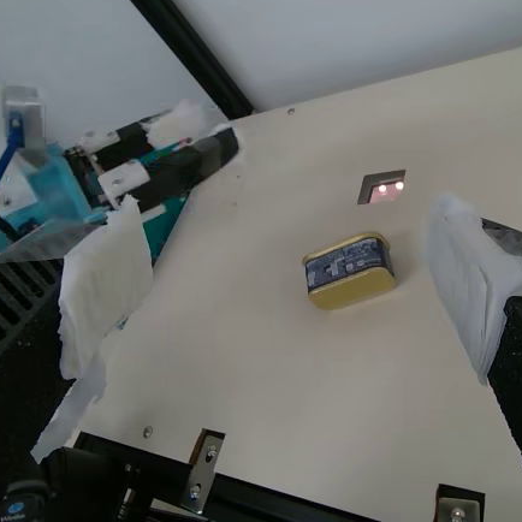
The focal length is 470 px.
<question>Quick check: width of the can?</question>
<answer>It's about 4 inches across.</answer>
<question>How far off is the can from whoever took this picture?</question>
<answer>About 20 inches from the camera.</answer>
